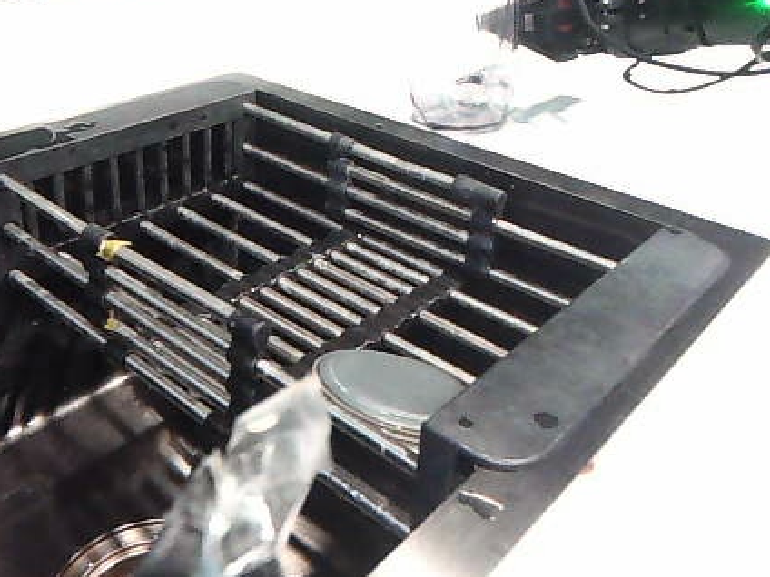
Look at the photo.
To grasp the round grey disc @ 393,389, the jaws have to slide right.
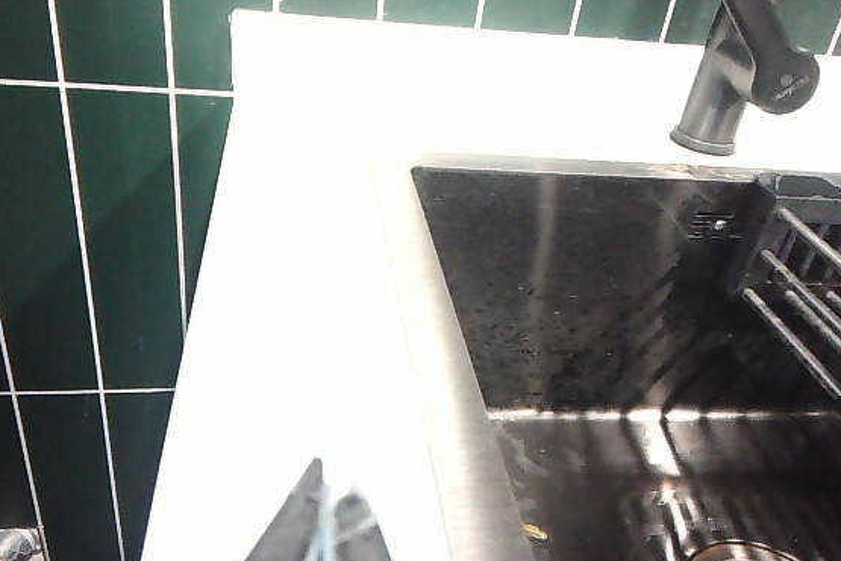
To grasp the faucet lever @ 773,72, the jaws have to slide right.
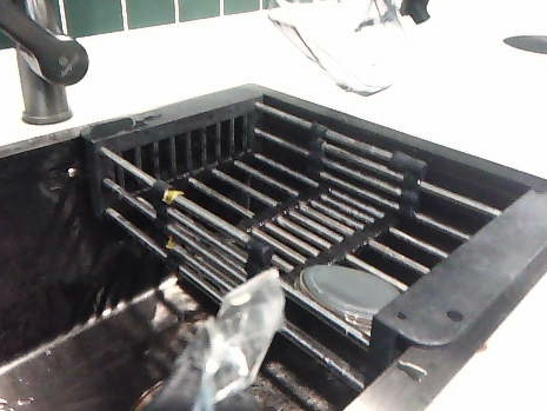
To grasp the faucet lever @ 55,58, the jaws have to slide left.
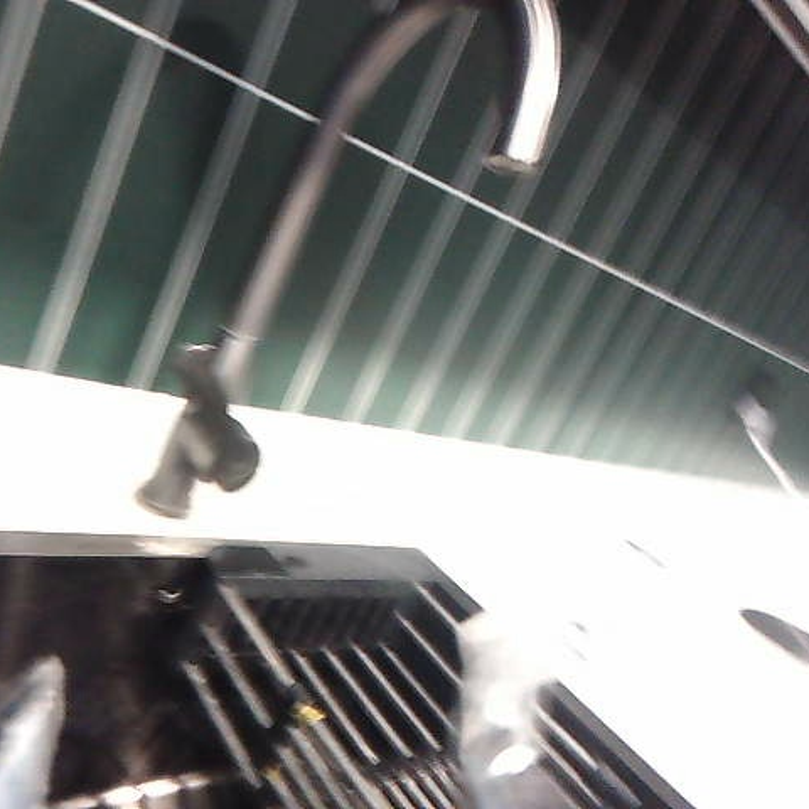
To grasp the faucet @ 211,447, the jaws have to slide left.
